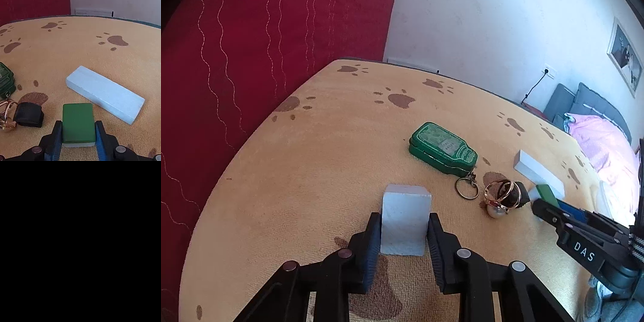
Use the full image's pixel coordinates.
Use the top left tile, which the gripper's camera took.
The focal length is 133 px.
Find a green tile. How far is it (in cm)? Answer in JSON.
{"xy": [77, 122], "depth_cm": 11.5}
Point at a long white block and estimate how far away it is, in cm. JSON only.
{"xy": [105, 93], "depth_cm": 14.0}
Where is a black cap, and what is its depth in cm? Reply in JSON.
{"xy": [29, 114], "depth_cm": 12.2}
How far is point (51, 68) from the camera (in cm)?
19.3
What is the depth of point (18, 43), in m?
0.26
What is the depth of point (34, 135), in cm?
12.7
